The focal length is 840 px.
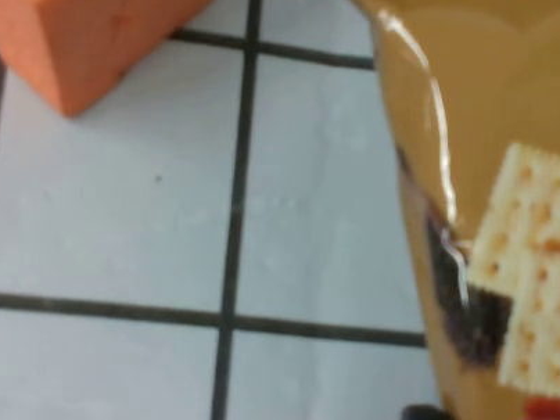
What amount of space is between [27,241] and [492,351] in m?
0.07

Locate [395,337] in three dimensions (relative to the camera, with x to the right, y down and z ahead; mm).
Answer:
(19, 21, 135)

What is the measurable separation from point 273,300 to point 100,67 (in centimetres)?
4.4

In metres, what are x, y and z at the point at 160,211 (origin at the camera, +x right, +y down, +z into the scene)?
(-0.019, 0.000, 0.132)

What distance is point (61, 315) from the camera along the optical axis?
0.412 feet

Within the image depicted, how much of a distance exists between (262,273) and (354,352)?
19 millimetres

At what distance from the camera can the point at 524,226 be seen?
0.09m

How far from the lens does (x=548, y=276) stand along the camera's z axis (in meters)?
0.09

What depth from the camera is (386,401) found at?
5.18 inches

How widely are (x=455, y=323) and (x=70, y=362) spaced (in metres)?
0.06

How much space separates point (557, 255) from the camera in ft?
0.29

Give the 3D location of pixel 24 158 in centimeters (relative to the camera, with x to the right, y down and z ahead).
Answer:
(-3.9, -0.8, 13.0)

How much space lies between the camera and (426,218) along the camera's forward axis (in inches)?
3.70

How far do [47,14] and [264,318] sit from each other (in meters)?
0.06

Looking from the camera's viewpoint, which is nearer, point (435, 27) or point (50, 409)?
point (435, 27)

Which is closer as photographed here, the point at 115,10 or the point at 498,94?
the point at 498,94

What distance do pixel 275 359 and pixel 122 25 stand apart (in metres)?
0.05

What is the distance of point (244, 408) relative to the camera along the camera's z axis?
12.7cm

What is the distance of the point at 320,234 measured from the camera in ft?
0.45

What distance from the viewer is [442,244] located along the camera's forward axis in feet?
0.30

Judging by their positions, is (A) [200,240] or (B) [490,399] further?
(A) [200,240]
